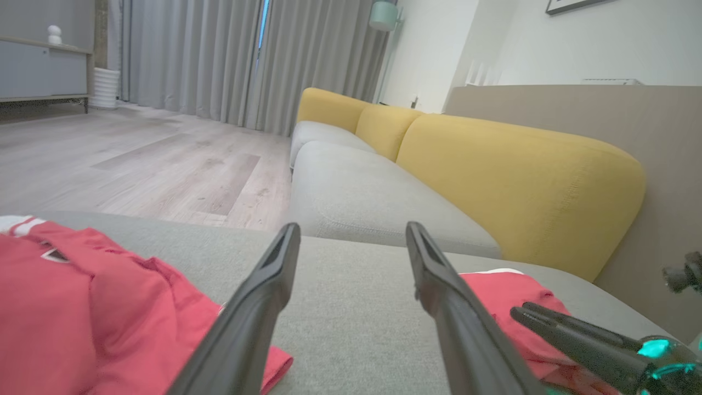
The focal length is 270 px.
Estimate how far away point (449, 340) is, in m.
0.069
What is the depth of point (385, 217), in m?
0.672
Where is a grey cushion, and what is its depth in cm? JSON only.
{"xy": [357, 196], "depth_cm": 73.1}
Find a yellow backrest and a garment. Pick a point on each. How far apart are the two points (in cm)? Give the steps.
Yellow backrest: at (547, 185), depth ~ 70.9 cm
Garment: at (108, 319), depth ~ 17.3 cm
Gap in the image plane ~ 70.2 cm
Depth gap = 70.9 - 17.3 = 53.6 cm
Distance = sqrt(gap in the image plane**2 + depth gap**2) = sqrt(70.2**2 + 53.6**2) = 88.3 cm
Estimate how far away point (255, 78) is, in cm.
319.1
